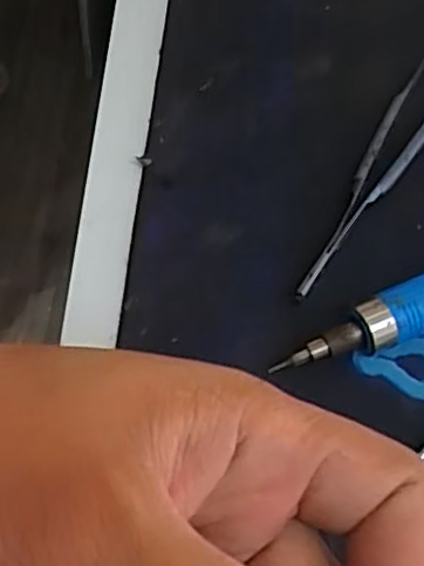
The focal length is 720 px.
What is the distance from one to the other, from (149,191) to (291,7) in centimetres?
10.8

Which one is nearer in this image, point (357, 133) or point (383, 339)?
point (383, 339)

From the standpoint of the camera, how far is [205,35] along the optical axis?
11.90 inches

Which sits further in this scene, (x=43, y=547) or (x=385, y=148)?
(x=385, y=148)

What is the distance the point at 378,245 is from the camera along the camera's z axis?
0.271 meters

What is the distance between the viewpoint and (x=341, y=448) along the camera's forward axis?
6.16 inches

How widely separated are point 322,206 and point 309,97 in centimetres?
5.0

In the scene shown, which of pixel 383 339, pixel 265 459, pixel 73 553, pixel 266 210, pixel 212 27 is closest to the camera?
pixel 73 553

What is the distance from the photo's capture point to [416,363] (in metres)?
0.257

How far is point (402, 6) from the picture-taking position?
1.064ft

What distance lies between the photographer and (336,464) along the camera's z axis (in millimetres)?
156

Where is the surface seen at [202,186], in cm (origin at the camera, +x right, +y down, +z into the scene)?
(-0.4, -3.7, 27.6)

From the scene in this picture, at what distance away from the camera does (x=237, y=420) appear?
0.493ft

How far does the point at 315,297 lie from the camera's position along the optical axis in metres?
0.259

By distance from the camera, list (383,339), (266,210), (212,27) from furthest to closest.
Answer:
(212,27)
(266,210)
(383,339)

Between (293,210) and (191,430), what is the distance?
145 mm

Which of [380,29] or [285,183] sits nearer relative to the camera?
[285,183]

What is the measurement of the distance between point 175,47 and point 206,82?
0.072ft

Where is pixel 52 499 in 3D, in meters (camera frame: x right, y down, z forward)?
(-0.027, 0.036, 0.121)

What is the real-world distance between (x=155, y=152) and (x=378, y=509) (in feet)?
0.558

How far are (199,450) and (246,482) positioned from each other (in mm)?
14

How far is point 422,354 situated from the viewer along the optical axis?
259mm

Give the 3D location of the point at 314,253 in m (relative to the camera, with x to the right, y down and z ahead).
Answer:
(0.037, -0.011, 0.266)
